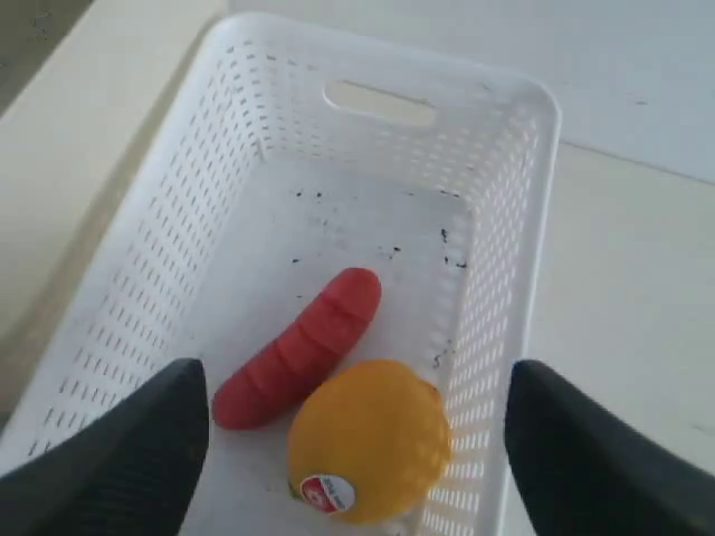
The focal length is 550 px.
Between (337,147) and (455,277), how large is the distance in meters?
0.089

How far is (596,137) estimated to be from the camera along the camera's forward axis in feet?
1.007

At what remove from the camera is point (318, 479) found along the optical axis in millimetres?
194

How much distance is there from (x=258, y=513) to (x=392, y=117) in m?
0.182

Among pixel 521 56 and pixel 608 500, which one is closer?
pixel 608 500

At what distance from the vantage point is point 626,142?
0.990 ft

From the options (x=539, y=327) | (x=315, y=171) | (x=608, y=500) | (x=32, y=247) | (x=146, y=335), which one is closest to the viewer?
(x=608, y=500)

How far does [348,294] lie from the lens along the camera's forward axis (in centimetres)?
24.4

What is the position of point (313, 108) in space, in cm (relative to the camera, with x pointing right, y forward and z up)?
(-2.0, 26.3, 6.6)

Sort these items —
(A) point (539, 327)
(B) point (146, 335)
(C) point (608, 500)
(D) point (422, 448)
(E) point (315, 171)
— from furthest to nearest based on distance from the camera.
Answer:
1. (E) point (315, 171)
2. (A) point (539, 327)
3. (B) point (146, 335)
4. (D) point (422, 448)
5. (C) point (608, 500)

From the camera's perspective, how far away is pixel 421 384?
0.213 metres

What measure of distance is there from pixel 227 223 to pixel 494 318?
5.65 inches

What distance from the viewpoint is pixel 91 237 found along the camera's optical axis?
20.0 cm

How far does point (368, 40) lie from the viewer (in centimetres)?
22.7

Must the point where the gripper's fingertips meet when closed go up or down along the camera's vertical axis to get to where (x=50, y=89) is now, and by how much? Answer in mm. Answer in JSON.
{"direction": "up", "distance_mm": 76}

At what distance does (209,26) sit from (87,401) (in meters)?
0.154

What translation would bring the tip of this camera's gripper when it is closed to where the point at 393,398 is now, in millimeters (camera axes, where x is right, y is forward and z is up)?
(13, 82, -22)

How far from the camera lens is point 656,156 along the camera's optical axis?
0.999ft

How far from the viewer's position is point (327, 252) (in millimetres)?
278

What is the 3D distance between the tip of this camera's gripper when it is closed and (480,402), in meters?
0.091

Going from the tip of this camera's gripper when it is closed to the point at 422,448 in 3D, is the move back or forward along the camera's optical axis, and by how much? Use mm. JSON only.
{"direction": "forward", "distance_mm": 75}

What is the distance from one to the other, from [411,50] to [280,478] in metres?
0.187

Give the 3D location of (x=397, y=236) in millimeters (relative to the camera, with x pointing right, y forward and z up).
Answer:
(22, 282, 5)

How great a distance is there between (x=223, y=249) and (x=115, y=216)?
3.55 inches

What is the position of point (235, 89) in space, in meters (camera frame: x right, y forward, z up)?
(-0.053, 0.246, 0.070)

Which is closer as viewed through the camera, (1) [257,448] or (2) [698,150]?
(1) [257,448]
